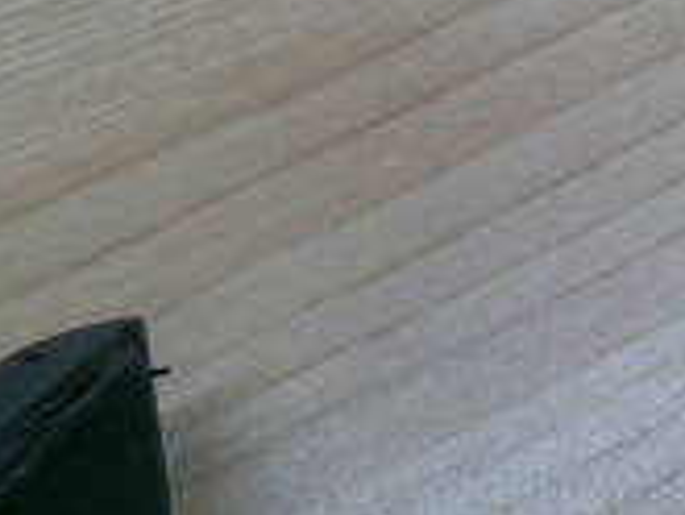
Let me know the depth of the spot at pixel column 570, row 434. 9.6 cm
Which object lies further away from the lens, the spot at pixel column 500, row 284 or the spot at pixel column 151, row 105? the spot at pixel column 151, row 105
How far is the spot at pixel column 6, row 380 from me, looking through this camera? 7.7 cm
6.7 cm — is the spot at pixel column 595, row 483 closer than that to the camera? no
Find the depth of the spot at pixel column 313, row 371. 10.6 cm
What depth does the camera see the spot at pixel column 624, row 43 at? 12.1 cm
